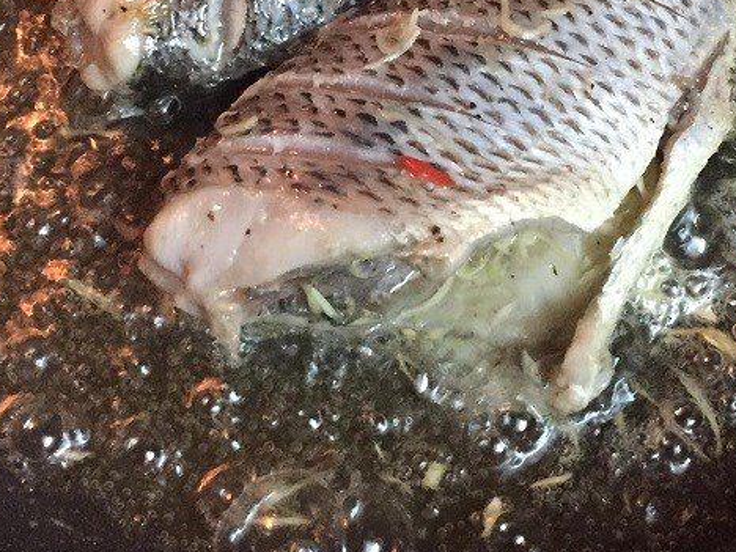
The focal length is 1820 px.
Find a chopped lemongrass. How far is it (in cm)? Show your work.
Location: (703, 408)
Endpoints: (677, 368), (722, 452)
Size in pixels = sqrt((722 - 677)^2 + (452 - 368)^2) = 95 px
Physical size: about 1.8 cm
Depth = focal length * physical size / size in pixels = 1820 * 1.8 / 95 = 34.5 cm
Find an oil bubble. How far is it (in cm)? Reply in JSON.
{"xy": [283, 549], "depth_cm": 33.1}
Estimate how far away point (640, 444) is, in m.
0.337
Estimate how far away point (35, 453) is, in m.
0.339
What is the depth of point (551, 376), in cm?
33.4
